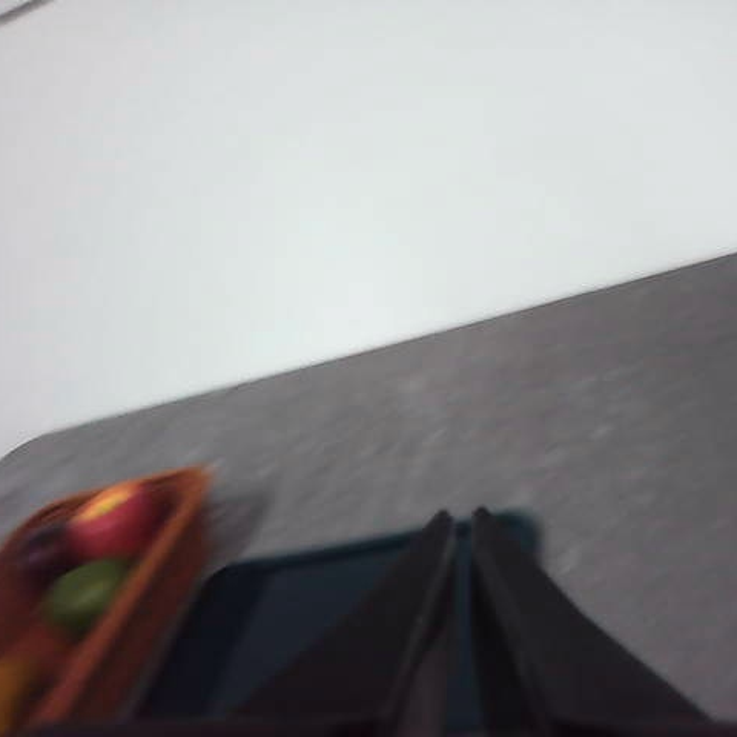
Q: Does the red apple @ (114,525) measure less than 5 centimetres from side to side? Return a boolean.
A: false
